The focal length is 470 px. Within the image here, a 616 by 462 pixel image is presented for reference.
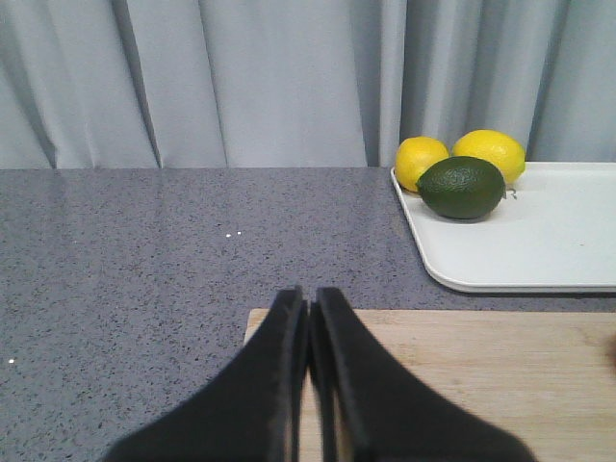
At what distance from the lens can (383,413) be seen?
0.215 feet

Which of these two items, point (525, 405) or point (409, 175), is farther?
point (409, 175)

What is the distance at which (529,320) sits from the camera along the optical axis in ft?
1.117

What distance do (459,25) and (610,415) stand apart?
1.541 ft

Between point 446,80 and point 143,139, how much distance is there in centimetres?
39.8

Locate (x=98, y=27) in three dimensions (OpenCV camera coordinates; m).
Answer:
(-0.241, -0.209, 0.547)

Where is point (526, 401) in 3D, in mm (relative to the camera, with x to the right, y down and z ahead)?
(127, 112, 277)

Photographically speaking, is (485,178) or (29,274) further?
(485,178)

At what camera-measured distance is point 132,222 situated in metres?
0.507

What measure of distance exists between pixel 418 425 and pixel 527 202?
530mm

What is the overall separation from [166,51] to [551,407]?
1.688ft

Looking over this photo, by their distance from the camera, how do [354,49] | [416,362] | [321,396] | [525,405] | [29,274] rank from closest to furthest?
1. [321,396]
2. [525,405]
3. [416,362]
4. [29,274]
5. [354,49]

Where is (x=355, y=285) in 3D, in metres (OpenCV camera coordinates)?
(0.040, 0.065, 0.403)

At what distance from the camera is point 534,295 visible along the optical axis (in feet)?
1.287

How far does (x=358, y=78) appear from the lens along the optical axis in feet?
1.950

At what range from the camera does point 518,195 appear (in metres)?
0.553

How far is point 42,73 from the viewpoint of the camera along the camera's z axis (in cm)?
57.6

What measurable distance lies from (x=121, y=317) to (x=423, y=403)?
1.136 ft

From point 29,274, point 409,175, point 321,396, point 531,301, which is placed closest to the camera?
point 321,396

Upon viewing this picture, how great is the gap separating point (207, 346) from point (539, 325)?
0.773ft

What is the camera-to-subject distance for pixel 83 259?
1.453 ft

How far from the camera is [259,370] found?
3.13 inches
